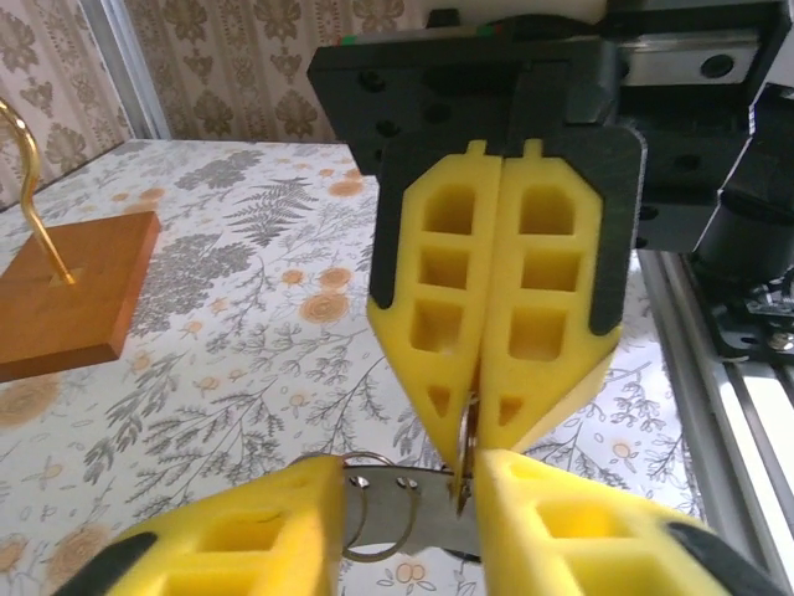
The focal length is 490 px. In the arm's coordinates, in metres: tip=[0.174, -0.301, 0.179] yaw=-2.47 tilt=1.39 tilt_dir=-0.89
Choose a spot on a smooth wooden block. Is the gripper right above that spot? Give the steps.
Smooth wooden block: pixel (56, 325)
Spot straight below the gripper: (412, 493)
Gap right in the image ≈ -0.280 m
Gap up in the image ≈ 0.231 m
Image right, in the arm's axes = (cos(yaw), sin(yaw)) = (cos(-2.47), sin(-2.47)) = (-0.783, -0.622)
Image up, in the arm's axes = (-sin(yaw), cos(yaw)) = (0.622, -0.783)
Move = gap right × image right + gap up × image up = -0.280 × (-0.783, -0.622) + 0.231 × (0.622, -0.783) = (0.363, -0.007) m
New position = tip + move = (0.174, -0.301) + (0.363, -0.007) = (0.537, -0.308) m
Distance to move = √(0.363² + (-0.007)²) = 0.363 m
Lined up (within 0.02 m)? 0.363 ≥ 0.02, so no
